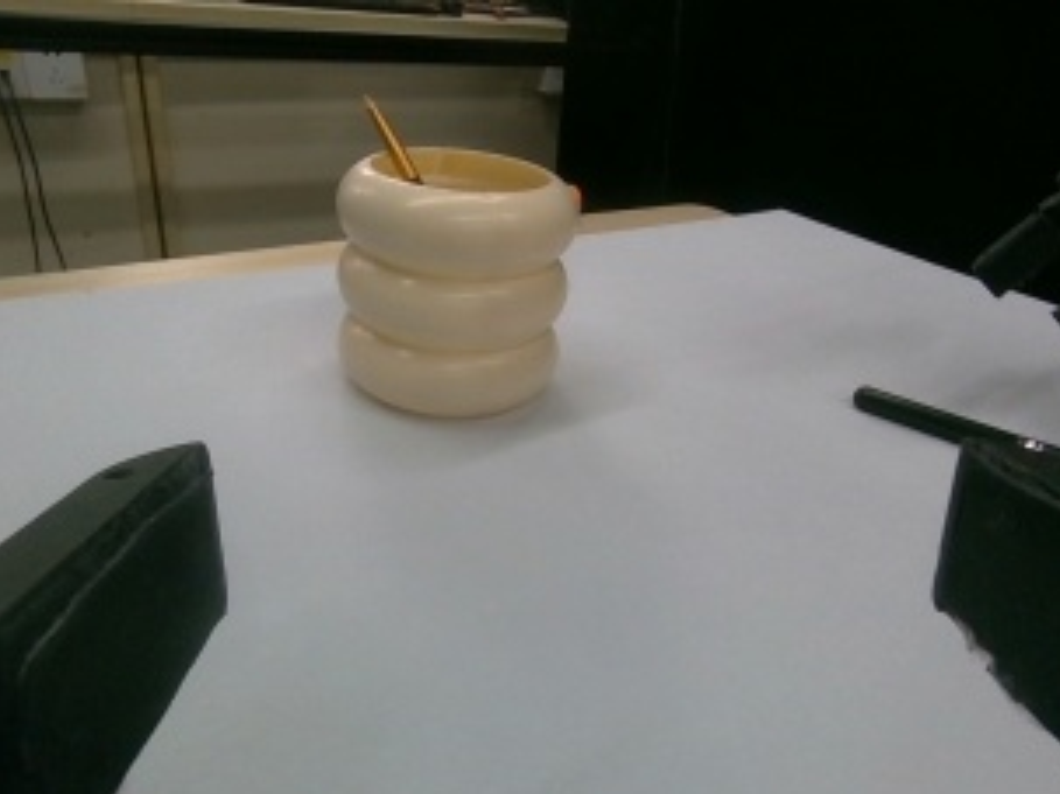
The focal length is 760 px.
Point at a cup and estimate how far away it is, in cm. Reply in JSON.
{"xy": [460, 236], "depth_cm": 28.8}
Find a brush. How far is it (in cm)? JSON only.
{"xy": [904, 414], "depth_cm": 37.0}
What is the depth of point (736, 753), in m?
0.202
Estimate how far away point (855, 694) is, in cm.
22.4
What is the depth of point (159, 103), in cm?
134.6
